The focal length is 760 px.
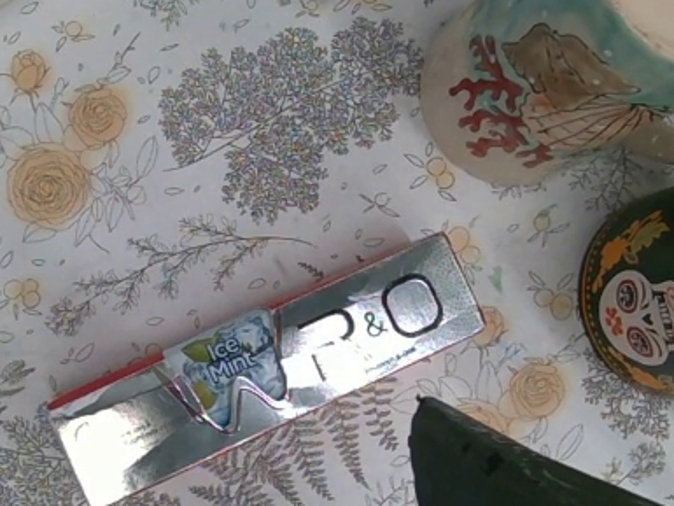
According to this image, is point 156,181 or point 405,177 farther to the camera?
point 405,177

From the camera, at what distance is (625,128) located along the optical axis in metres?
0.313

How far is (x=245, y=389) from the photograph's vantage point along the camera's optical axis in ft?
1.019

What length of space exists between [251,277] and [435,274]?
0.085 m

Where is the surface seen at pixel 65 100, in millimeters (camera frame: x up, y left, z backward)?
(73, 130, -349)

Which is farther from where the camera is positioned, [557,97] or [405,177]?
[405,177]

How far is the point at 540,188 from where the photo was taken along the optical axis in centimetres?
39.7

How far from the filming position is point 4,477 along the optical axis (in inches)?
12.73

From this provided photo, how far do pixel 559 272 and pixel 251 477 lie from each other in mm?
180

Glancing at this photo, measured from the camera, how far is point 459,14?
365 millimetres

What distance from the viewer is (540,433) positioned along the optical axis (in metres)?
0.383

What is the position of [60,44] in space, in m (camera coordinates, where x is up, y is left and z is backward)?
(0.100, 0.133, -0.351)

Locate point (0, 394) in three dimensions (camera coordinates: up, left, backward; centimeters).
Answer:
(-6.6, 15.7, -32.7)

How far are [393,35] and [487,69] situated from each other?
0.255 feet

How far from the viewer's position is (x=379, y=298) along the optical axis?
329 mm

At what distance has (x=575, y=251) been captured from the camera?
397mm

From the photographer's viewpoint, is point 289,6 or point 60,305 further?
point 289,6

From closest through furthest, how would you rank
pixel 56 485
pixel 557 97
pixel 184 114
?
pixel 557 97 < pixel 56 485 < pixel 184 114

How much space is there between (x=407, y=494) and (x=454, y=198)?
0.145 metres

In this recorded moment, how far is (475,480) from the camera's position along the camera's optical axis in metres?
0.118

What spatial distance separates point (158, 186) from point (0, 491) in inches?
6.39

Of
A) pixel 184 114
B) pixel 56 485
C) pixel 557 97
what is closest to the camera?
pixel 557 97

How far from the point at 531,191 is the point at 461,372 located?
9.5 centimetres
